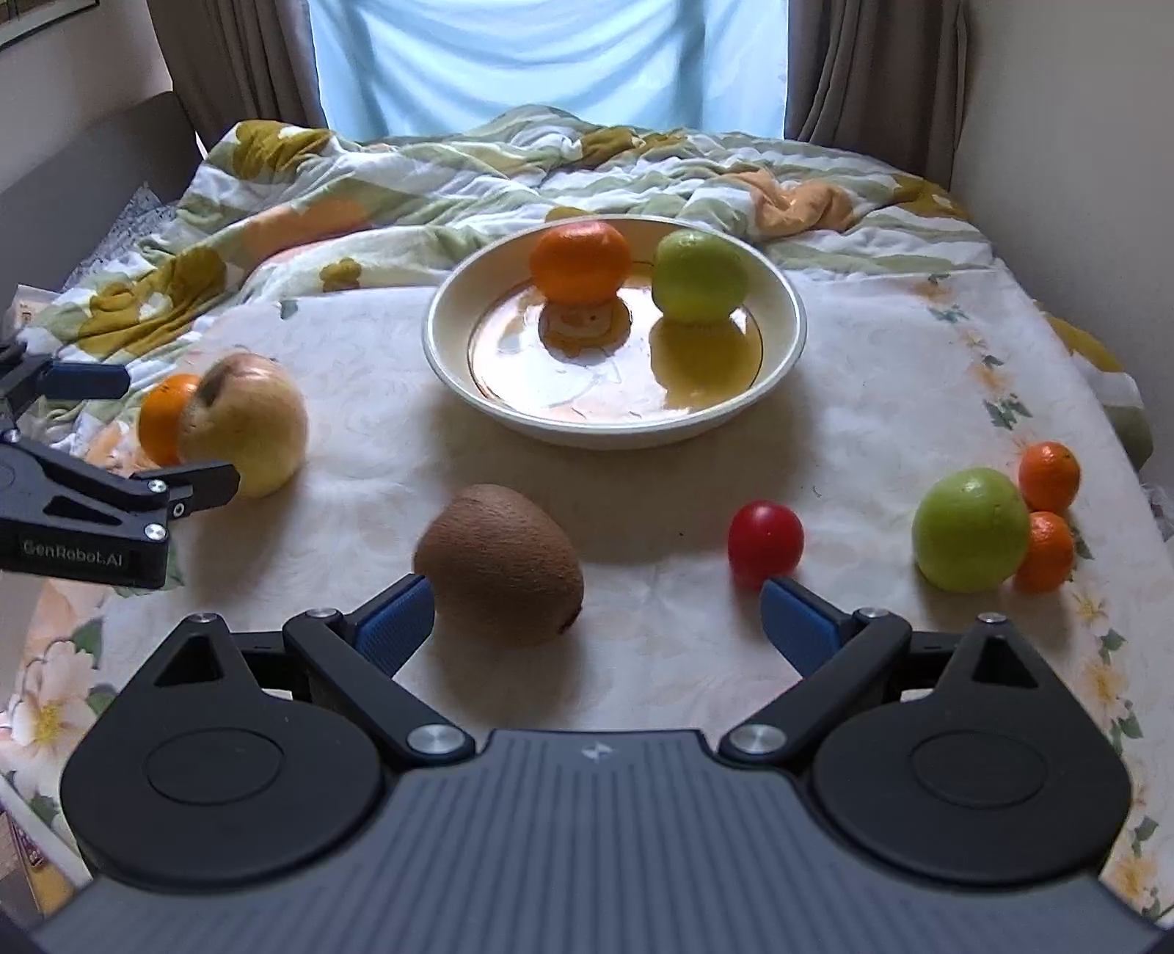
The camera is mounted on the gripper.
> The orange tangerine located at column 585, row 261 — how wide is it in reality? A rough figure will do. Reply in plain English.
roughly 6 cm
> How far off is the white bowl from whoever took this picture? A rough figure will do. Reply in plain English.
The depth is 31 cm.
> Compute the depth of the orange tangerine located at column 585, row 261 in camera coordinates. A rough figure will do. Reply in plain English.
Approximately 28 cm.
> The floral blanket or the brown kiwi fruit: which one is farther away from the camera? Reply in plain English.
The floral blanket sits farther back.
